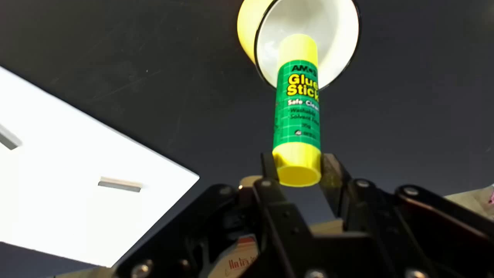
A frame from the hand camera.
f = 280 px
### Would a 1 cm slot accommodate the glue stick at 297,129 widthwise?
No.

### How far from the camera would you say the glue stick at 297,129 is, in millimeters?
163 mm.

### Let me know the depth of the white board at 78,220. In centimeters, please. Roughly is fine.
37 cm.

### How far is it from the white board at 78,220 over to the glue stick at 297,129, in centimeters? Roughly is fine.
34 cm.

